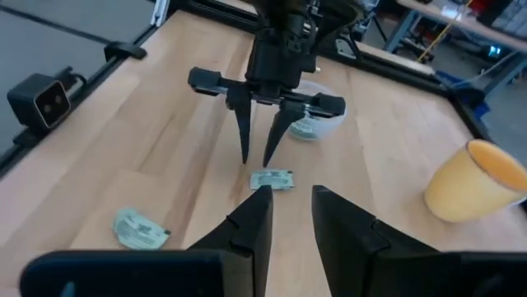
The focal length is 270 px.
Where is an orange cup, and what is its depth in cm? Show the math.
Location: (478, 182)
Endpoints: (438, 216), (511, 157)
Size in pixels = √((511 - 438)² + (216 - 157)²) = 94 px
True size ≈ 12.3 cm
Depth = focal length · true size / size in pixels = 270 · 12.3 / 94 = 35.3 cm
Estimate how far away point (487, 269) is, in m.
0.034
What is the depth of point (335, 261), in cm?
7.9
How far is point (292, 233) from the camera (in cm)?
30.6
